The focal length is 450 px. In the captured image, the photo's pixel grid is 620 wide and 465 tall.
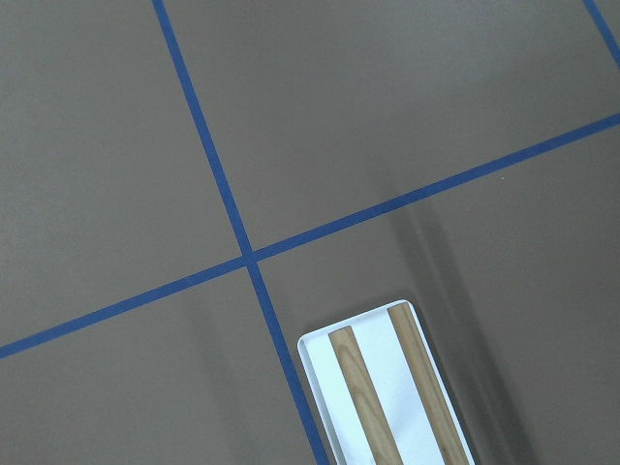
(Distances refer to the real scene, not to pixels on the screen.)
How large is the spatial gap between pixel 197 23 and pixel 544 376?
0.46 meters

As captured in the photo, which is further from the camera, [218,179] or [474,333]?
[218,179]

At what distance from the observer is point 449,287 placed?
1.321 ft

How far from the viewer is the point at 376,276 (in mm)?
406

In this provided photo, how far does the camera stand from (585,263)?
403 millimetres

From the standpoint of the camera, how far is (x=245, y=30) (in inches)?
17.67

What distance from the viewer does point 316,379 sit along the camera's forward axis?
39.0cm

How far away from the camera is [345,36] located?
44.5 centimetres

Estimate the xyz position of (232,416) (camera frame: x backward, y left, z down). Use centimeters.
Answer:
(-38.9, 6.7, 15.6)

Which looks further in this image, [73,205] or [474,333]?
[73,205]

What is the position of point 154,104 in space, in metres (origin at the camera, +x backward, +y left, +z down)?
(-0.438, 0.152, -0.127)

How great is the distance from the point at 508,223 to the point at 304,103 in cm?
22.1

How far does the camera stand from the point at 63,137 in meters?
0.43

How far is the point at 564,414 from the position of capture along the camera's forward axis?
383 millimetres

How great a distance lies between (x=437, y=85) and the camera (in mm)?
435

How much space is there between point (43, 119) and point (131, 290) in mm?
192

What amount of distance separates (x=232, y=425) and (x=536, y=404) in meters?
0.26

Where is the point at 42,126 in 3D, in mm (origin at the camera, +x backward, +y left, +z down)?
(-437, 261, -106)

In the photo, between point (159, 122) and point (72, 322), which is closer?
point (72, 322)

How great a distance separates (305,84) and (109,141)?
196mm

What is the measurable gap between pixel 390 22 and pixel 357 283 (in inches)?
10.24
